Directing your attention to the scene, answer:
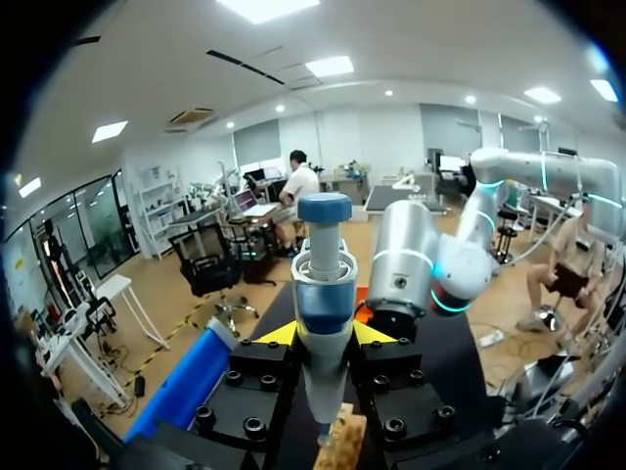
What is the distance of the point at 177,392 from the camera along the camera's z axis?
178 mm

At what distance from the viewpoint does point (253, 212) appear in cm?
212.7

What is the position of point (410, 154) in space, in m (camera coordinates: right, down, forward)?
(2.159, -2.239, 4.479)

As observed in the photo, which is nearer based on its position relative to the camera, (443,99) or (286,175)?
(443,99)

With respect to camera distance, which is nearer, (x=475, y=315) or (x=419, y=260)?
(x=419, y=260)

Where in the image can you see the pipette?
(324, 285)

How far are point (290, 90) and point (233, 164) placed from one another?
3.532 metres

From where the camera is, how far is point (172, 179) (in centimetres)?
368.7

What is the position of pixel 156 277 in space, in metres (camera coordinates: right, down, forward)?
(-2.816, 0.554, 2.637)

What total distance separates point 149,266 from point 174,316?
2257 millimetres

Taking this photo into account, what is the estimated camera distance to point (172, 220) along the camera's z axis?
12.139ft

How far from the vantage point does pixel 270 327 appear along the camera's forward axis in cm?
62.6

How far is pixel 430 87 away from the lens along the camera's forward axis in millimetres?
2633

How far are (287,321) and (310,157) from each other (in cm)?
517.2

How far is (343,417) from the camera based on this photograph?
27.8 cm

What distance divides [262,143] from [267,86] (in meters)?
2.807

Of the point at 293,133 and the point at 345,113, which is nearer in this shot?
the point at 345,113

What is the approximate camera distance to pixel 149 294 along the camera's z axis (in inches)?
85.97
